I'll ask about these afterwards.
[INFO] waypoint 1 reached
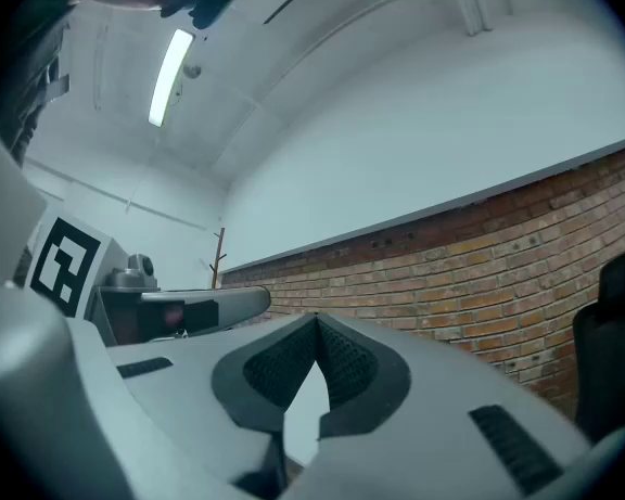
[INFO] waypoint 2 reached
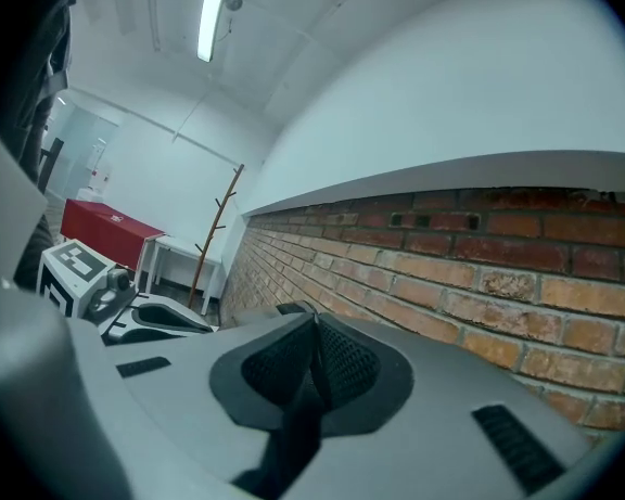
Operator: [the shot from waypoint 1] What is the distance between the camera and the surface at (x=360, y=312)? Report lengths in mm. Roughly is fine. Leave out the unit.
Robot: 832
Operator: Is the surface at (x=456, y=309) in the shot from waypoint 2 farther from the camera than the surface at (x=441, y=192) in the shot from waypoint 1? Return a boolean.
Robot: false
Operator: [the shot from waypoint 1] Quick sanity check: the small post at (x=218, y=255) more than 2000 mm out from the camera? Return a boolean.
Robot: false
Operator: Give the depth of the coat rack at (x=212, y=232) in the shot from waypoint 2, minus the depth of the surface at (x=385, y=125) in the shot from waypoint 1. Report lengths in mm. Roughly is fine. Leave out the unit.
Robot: 418
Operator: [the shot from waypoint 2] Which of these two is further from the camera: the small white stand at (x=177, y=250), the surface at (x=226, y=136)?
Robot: surface at (x=226, y=136)
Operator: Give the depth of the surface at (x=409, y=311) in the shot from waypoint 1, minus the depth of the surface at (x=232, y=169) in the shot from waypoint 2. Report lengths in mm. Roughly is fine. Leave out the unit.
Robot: -1575
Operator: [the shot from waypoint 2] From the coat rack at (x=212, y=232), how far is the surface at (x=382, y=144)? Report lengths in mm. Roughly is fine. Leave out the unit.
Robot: 1313
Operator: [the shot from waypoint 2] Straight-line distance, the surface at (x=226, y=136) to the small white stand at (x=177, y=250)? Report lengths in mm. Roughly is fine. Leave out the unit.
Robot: 1835
